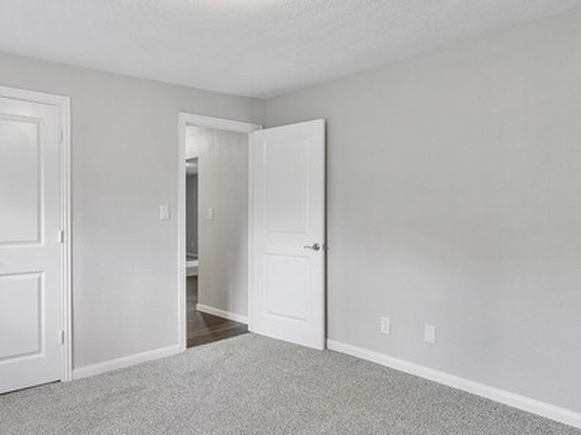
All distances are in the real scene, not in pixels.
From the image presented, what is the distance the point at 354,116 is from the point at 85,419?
114 inches

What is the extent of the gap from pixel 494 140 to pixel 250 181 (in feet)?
7.20

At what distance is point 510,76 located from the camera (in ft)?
9.94

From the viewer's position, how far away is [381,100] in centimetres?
370

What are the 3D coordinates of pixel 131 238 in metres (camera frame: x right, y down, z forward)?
(-1.26, 0.16, 3.59)

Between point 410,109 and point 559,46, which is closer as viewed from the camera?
point 559,46

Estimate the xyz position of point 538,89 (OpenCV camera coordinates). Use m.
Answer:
(1.42, -0.74, 2.92)

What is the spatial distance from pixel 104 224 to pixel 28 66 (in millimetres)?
1225

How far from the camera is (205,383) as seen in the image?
3.23 metres

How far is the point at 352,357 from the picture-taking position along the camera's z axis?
3.87m

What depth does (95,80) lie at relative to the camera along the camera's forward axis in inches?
133

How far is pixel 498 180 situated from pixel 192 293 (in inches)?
188

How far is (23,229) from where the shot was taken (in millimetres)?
2992

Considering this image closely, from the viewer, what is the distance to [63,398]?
289cm

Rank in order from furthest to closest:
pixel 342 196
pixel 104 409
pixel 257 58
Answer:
pixel 342 196 > pixel 257 58 > pixel 104 409

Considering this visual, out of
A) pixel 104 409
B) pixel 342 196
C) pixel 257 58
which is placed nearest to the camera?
pixel 104 409

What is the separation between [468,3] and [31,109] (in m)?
2.76

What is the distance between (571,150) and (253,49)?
198cm

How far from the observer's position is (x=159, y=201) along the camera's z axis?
3.77 m

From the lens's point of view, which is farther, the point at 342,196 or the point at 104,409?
the point at 342,196

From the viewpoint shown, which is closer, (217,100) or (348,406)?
(348,406)

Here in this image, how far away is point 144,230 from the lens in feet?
12.1

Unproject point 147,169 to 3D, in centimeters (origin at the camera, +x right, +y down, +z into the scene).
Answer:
(-116, -38, 368)
